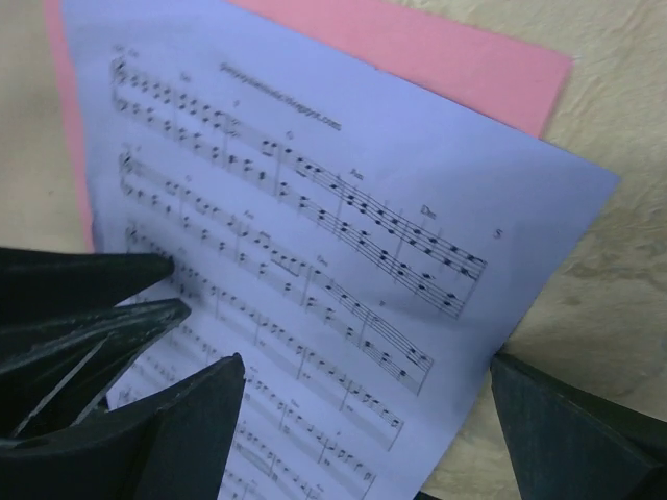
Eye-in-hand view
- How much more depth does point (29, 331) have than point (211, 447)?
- Around 2.2 inches, I think.
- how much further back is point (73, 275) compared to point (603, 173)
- by 3.7 inches
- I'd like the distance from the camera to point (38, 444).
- Roughly 3.0 inches from the viewpoint.
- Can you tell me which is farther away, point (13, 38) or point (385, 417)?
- The farther one is point (13, 38).
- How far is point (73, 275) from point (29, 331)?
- They're about 1.4 inches apart.
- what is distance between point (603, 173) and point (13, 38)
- Close to 10.3 inches.
